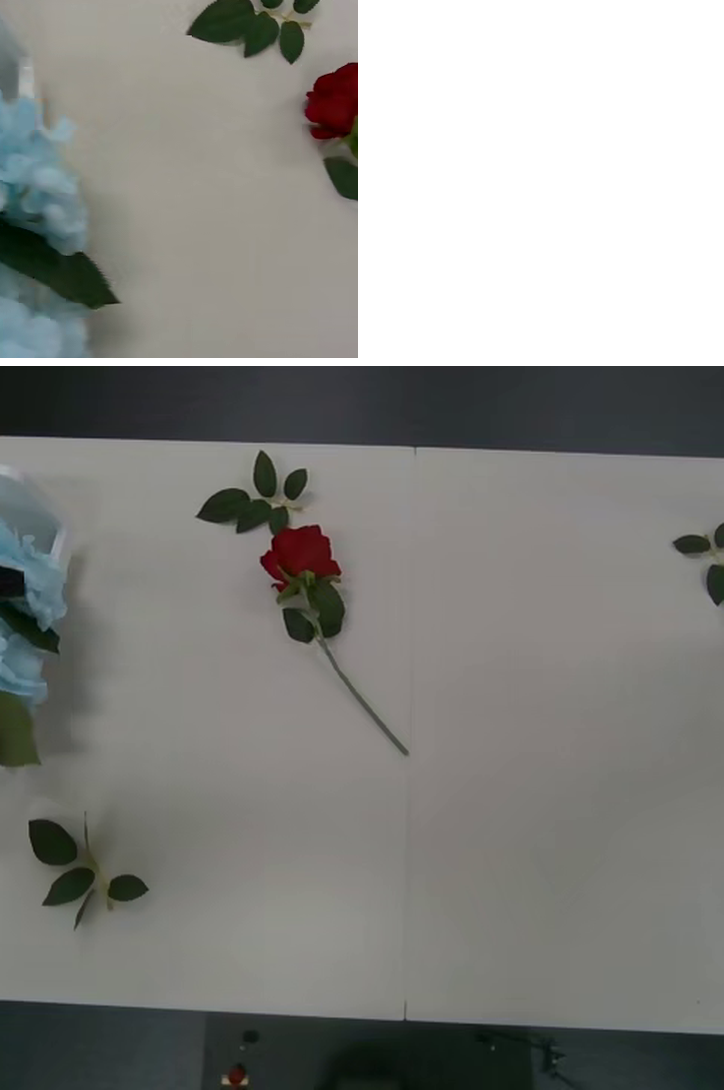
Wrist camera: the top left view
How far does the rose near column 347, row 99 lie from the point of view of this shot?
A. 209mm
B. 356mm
B
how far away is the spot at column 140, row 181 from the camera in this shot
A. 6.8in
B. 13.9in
B
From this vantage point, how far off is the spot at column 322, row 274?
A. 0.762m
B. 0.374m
B
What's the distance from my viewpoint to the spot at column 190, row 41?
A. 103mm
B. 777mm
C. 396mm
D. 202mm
C
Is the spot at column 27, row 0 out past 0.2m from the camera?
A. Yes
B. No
A
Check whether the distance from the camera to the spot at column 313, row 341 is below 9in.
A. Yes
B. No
B
